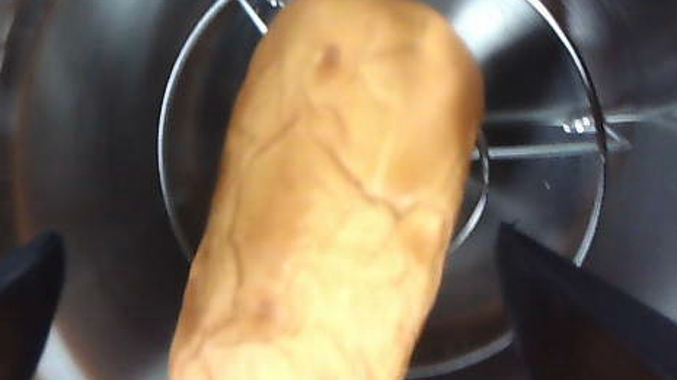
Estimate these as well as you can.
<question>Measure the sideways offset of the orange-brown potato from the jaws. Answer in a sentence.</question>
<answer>The left/right gap between the gripper fingers and the orange-brown potato measures 0.7cm to the right.</answer>
